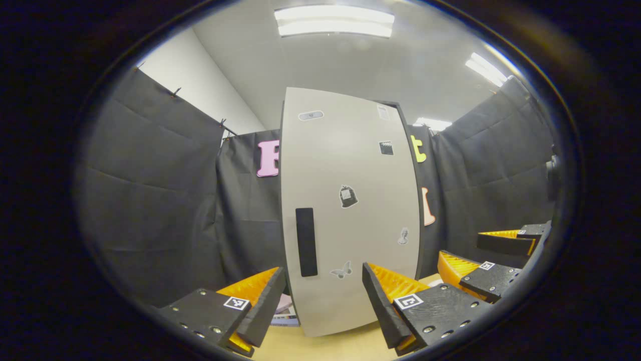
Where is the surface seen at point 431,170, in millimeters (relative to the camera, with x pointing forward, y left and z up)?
(1199, -1009, 127)

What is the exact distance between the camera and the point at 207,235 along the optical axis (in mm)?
866

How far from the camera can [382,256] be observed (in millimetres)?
374

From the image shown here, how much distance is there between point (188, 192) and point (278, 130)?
93.0 centimetres

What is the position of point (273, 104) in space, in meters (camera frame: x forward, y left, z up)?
(2.481, 0.849, 1.606)

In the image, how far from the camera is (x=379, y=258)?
37.1 centimetres

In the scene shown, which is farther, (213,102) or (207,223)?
(213,102)

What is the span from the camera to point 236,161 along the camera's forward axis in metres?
1.203

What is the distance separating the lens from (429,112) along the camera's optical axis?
7.786 ft

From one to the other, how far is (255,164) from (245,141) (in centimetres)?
29.8

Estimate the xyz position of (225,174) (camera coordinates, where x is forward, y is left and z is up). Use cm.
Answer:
(112.5, 76.0, 7.6)

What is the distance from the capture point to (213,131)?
1107mm

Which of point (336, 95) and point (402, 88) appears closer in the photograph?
point (336, 95)

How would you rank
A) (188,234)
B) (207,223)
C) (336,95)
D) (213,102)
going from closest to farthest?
(336,95), (188,234), (207,223), (213,102)

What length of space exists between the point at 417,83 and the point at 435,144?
143.6cm

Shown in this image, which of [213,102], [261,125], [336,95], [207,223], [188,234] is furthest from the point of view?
[261,125]

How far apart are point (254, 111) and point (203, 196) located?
2.406 metres

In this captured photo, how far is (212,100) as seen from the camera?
1405 millimetres

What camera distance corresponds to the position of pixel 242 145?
49.69 inches

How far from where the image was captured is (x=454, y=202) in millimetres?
960

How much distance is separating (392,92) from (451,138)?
1582mm

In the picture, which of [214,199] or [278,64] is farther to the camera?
[278,64]

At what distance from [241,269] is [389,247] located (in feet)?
3.407
